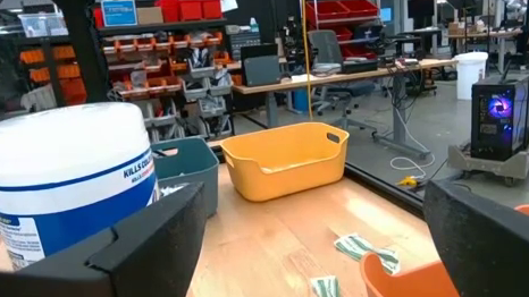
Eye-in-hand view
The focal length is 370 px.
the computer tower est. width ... 377 millimeters.
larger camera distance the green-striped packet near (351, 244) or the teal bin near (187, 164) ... The teal bin.
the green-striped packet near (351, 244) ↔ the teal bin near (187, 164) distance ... 357 millimeters.
